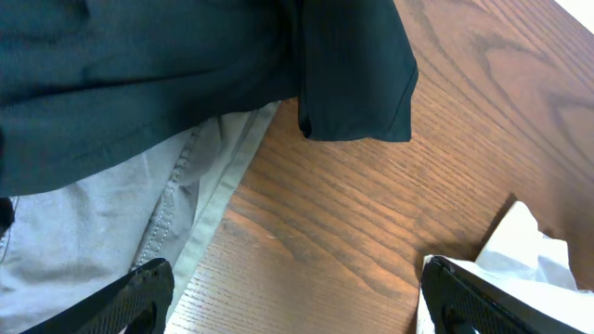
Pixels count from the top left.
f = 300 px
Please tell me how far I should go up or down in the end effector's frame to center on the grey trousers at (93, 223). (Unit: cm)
3.4cm down.
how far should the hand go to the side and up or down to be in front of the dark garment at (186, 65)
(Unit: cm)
6.4cm to the left and 4.9cm up.
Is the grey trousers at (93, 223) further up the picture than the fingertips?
Yes.
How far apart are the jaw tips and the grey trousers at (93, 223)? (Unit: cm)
14.4cm.
